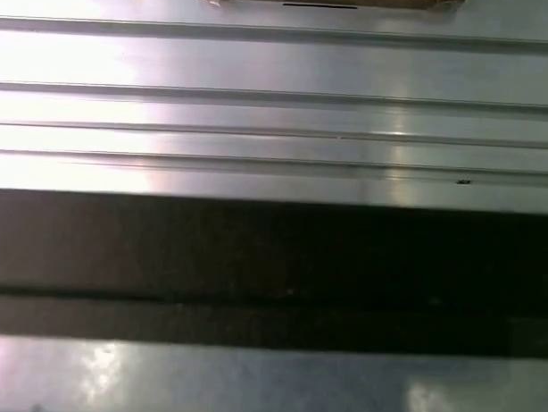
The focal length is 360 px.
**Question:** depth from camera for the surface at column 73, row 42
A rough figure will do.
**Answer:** It's roughly 21 centimeters from the lens.

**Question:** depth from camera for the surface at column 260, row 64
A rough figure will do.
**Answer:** It's roughly 21 centimeters from the lens.

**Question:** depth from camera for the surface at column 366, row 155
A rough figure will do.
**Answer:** It's roughly 22 centimeters from the lens.

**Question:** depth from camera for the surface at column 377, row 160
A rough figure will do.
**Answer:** It's roughly 22 centimeters from the lens.

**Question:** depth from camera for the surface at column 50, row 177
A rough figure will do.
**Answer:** It's roughly 21 centimeters from the lens.

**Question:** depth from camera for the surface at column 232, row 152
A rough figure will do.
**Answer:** It's roughly 21 centimeters from the lens.

